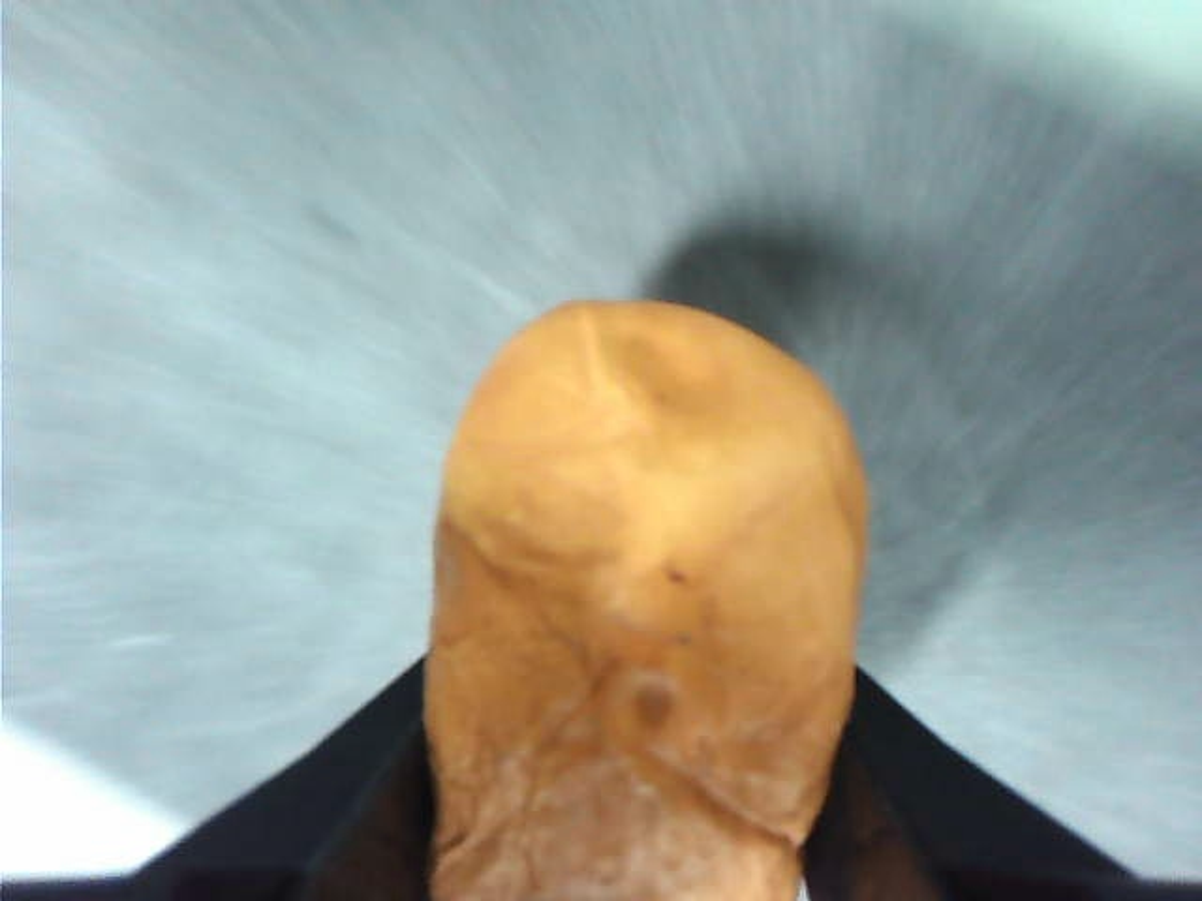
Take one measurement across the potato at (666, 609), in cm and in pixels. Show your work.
Actual span ≈ 4.4 cm
Edges: (434, 593), (855, 623)
Span in pixels = sqrt((855 - 434)^2 + (623 - 593)^2) = 422 px
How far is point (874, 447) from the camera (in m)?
0.147
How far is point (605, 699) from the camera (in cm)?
7.8
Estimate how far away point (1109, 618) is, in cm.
14.6
